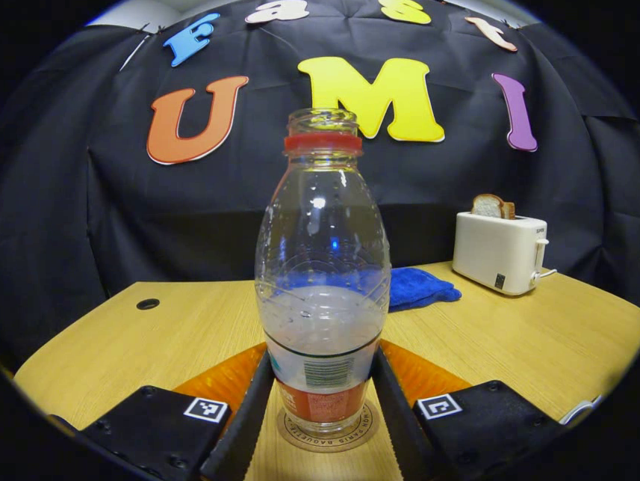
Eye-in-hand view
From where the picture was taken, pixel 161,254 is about 51 cm away.
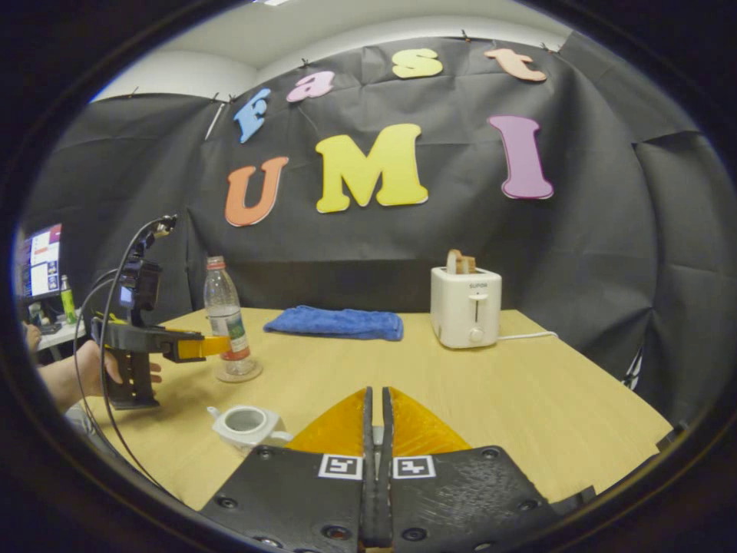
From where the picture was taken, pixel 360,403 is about 12 cm away.
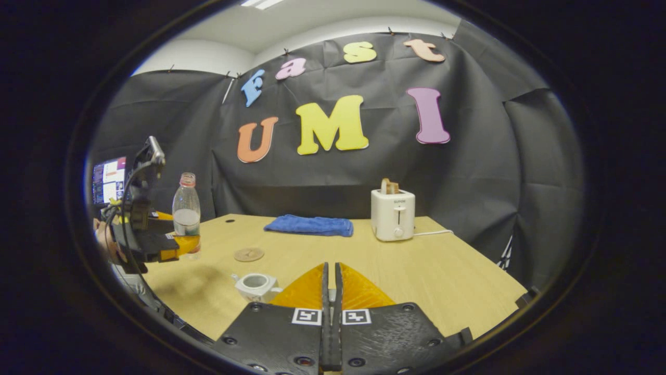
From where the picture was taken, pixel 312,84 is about 75 cm away.
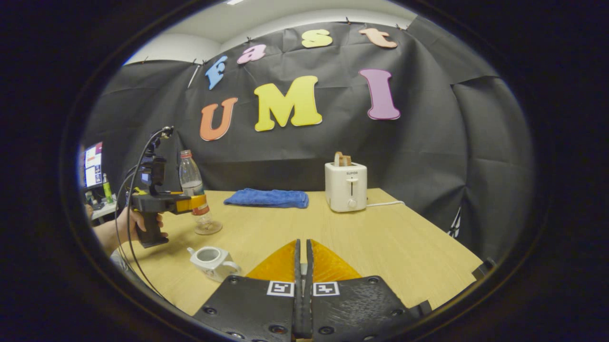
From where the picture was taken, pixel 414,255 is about 20 cm away.
